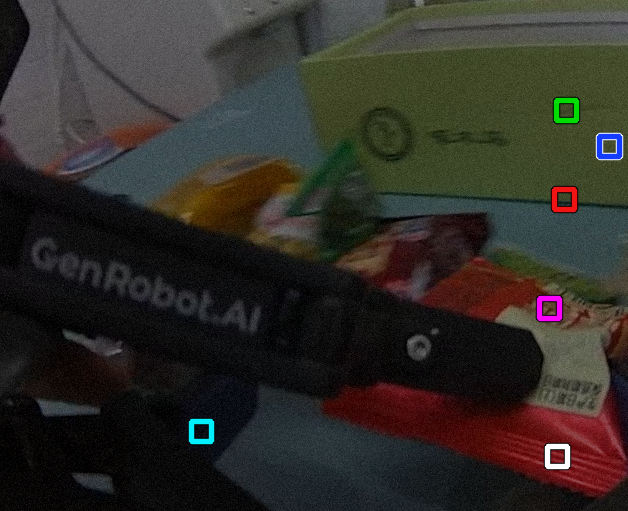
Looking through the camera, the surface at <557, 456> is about 10.6 cm away.
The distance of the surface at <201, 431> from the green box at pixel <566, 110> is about 24.5 cm.
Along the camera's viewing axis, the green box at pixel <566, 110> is 26.8 cm out.
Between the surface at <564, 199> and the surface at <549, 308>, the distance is 19.3 cm.
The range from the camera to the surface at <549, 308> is 12.9 cm.
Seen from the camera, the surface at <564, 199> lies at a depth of 29.8 cm.
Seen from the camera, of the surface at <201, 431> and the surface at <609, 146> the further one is the surface at <609, 146>.
